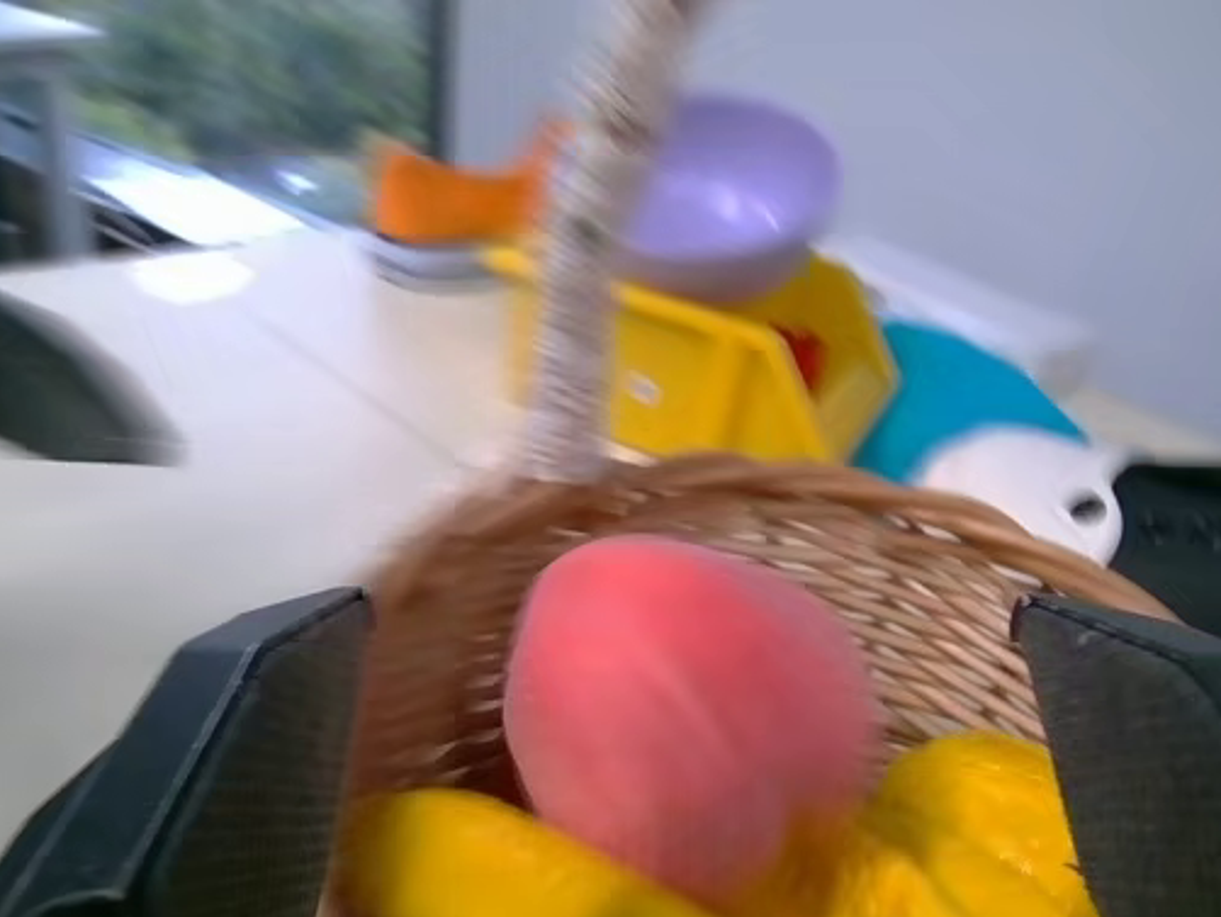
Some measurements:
Prompt: How far should the jaws open to grab the fruit seen at 689,704? Use mm. A rough figure will do.
Response: approximately 76mm

Prompt: What's the distance to the fruit seen at 689,704 from the camera position? Use mm. A rough figure will do.
Response: approximately 167mm

